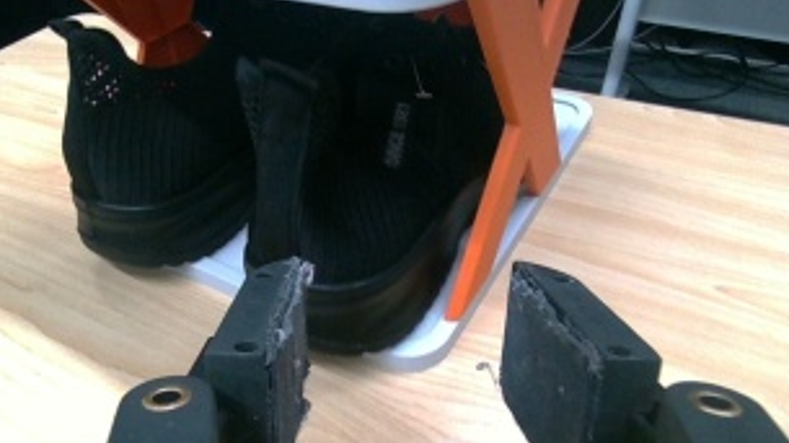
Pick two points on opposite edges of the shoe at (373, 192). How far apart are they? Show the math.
Actual size ≈ 15.0 cm
Opposite edges: (367, 34), (380, 347)
Size in pixels = sqrt((380 - 367)^2 + (347 - 34)^2) = 313 px
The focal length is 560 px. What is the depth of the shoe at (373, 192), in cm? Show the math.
Distance from the camera = focal length * actual size / size in pixels = 560 * 15.0 / 313 = 26.8 cm
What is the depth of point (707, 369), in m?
0.249
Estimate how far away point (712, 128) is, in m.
0.378
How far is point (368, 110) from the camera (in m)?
0.268
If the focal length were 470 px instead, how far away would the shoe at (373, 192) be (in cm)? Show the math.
Distance from the camera = focal length * actual size / size in pixels = 470 * 15.0 / 313 = 22.5 cm
